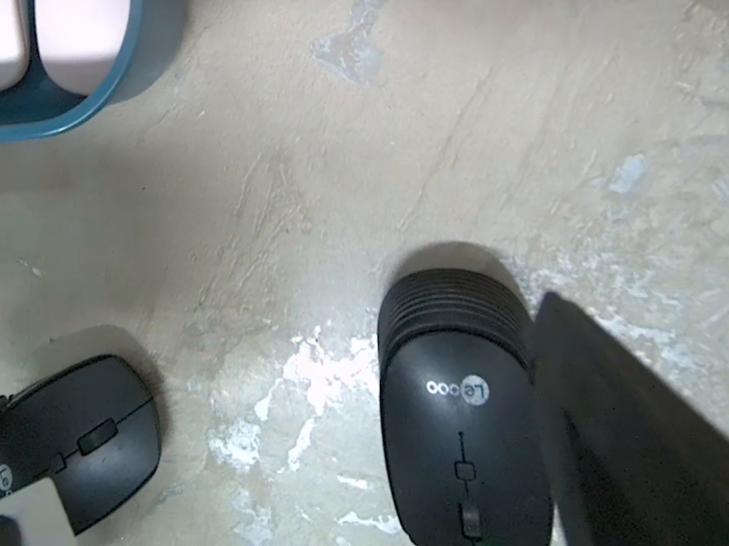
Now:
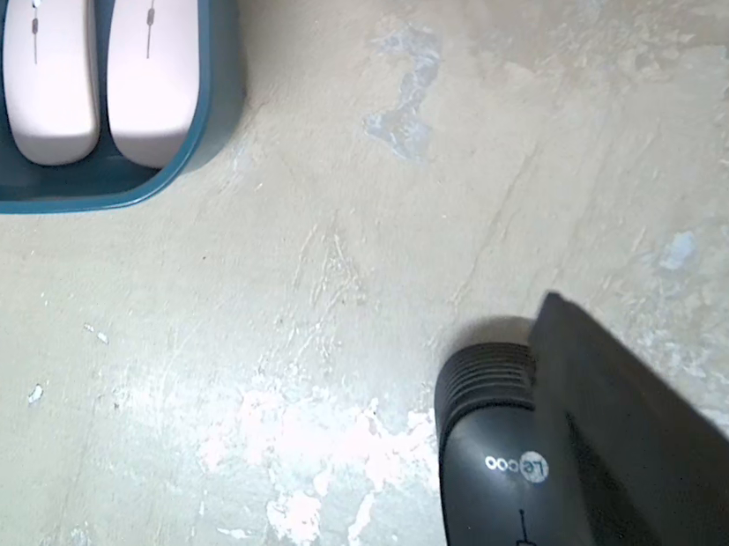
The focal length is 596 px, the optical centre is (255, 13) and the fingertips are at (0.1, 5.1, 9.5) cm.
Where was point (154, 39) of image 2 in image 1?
out of view
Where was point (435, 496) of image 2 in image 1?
[375, 419]
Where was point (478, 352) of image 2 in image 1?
[423, 278]
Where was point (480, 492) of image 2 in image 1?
[421, 415]
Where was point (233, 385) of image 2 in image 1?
[173, 316]
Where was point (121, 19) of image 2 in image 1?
out of view
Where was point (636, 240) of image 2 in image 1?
[586, 164]
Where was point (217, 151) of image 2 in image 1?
[155, 78]
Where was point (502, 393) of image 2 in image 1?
[447, 318]
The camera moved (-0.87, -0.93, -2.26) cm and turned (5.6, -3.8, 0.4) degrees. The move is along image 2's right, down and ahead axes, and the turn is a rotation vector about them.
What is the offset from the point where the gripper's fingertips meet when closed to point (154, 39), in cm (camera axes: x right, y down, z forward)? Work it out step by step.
Same point in image 1: out of view, so can't triangulate
Depth ≈ 30.2 cm
Right of the camera = (x − centre x) × depth / focal length = (154 − 255) × 30.2 / 596 = -5.1 cm
Down from the camera = (y − centre y) × depth / focal length = (39 − 13) × 30.2 / 596 = 1.3 cm
Offset = (right, down, depth) − fingertips = (-5.1, 1.3, 30.2) − (0.1, 5.1, 9.5) = (-5.2, -3.8, 20.7) cm
Is that point where the fingertips would close? no
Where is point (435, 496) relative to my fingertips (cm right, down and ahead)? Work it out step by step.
Same point in image 1: (375, 419)
Lens distortion: small, but non-square pixels can throw off triangulation
Depth ≈ 24.8 cm
Right of the camera ≈ 7.5 cm
Down from the camera ≈ 18.8 cm
Offset = (right, down, depth) − fingertips = (7.5, 18.8, 24.8) − (0.1, 5.1, 9.5) = (7.4, 13.7, 15.3) cm
Is that point where the fingertips would close? no
